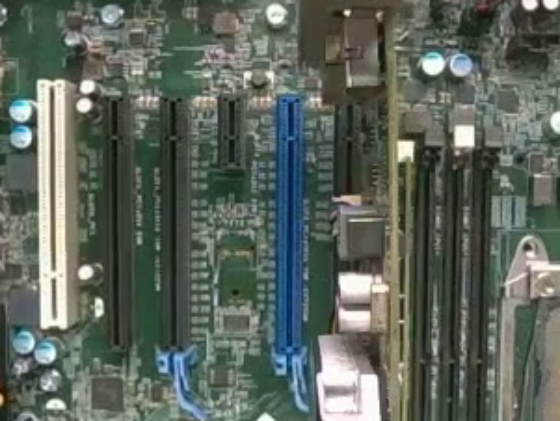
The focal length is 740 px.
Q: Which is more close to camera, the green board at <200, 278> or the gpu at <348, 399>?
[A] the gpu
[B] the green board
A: [A]
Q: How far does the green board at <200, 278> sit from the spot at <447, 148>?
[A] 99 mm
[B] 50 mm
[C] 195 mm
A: [A]
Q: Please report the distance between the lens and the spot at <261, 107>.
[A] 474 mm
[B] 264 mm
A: [B]
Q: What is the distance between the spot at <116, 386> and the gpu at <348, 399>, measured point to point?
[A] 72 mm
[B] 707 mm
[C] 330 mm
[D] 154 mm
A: [D]
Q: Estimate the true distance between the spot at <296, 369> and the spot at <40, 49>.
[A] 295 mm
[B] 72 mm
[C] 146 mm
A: [C]
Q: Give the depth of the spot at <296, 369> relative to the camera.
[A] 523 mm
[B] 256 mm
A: [B]
